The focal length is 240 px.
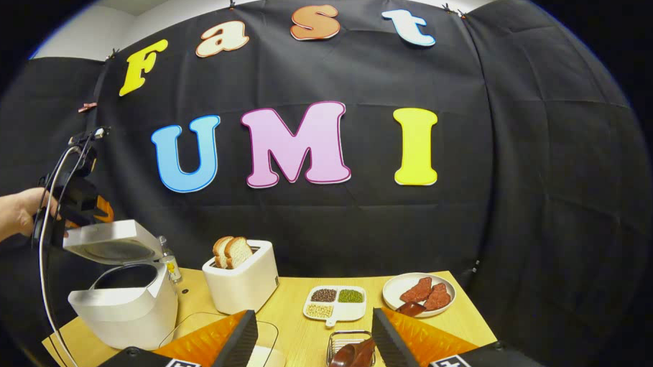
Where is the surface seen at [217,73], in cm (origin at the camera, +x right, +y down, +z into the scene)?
(-40.3, -49.7, 72.5)

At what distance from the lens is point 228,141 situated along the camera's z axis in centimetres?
74.8

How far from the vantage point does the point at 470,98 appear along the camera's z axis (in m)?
0.743

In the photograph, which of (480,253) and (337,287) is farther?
(480,253)

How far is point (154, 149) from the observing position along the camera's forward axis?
735 millimetres

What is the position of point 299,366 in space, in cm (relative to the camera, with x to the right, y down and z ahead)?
(-4.5, 38.1, 29.7)

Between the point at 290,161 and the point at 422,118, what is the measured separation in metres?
0.495

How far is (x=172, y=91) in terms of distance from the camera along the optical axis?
0.721 meters

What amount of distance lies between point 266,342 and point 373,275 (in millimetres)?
520

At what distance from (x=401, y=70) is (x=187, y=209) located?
1.002 meters

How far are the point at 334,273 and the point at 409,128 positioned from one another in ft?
2.120

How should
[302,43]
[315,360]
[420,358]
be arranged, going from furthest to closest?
[302,43], [315,360], [420,358]

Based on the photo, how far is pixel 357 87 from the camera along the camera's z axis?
74.0 centimetres

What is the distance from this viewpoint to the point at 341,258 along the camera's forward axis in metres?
0.784

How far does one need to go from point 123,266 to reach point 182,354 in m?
0.653

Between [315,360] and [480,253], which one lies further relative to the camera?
[480,253]

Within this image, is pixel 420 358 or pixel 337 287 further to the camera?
pixel 337 287

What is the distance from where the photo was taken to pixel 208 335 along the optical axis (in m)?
0.084

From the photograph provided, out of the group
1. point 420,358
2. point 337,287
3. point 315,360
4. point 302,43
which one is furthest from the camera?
point 302,43

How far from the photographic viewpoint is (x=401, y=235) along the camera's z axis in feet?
2.553

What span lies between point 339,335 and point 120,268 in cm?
61.6

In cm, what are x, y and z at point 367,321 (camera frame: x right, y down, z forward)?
(10.1, 35.5, 43.8)

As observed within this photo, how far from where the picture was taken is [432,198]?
76.9 centimetres
